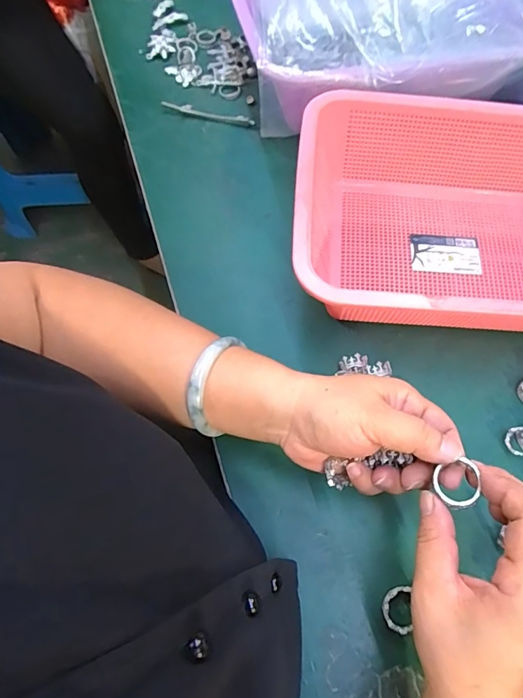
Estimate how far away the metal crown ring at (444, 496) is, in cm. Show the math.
Edge pixels: (460, 457), (460, 509)
Physical size ≈ 3.0 cm
Size in pixels = 509 - 457 = 52 px
Focal length ≈ 430 px
Distance from the camera = focal length × physical size / size in pixels = 430 × 3.0 / 52 = 24.8 cm
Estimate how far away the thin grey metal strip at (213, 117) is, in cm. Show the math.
Edge pixels: (161, 106), (255, 123)
Physical size ≈ 10.5 cm
Size in pixels = √((255 - 161)² + (123 - 106)²) = 96 px
Distance from the camera = focal length × physical size / size in pixels = 430 × 10.5 / 96 = 47.0 cm
